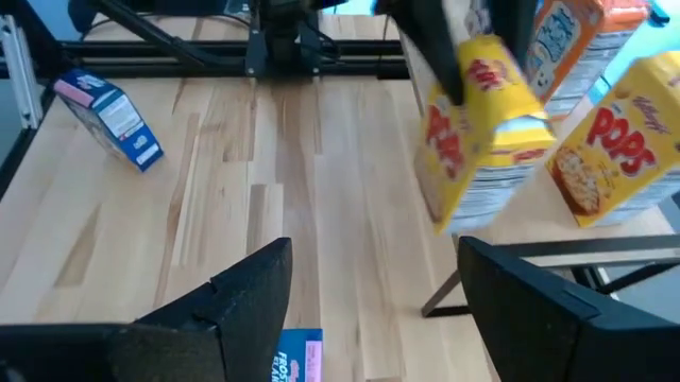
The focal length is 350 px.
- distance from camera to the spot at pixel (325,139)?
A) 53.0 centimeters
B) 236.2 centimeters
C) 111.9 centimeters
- A) 53.0 centimeters
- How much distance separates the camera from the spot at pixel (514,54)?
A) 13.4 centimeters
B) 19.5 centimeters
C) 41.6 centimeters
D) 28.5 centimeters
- B) 19.5 centimeters
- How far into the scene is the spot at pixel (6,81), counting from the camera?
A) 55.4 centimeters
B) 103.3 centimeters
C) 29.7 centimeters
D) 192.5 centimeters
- A) 55.4 centimeters
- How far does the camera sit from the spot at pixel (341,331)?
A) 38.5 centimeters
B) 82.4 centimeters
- A) 38.5 centimeters
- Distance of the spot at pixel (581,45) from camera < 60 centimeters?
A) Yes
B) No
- A) Yes
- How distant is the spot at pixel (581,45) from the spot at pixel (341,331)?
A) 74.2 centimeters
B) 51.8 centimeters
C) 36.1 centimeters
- C) 36.1 centimeters
